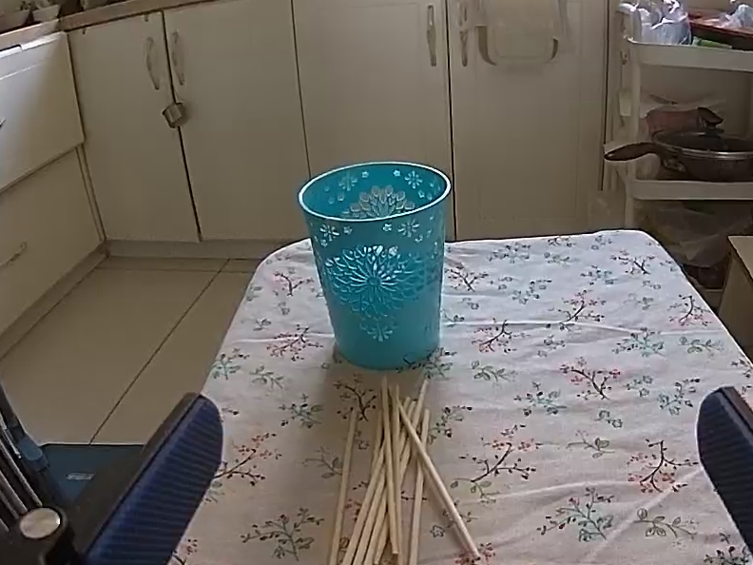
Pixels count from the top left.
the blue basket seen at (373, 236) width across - 0.105 m
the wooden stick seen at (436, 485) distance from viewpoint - 0.381 m
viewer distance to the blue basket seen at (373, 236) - 0.447 m
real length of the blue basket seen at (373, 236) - 0.192 m
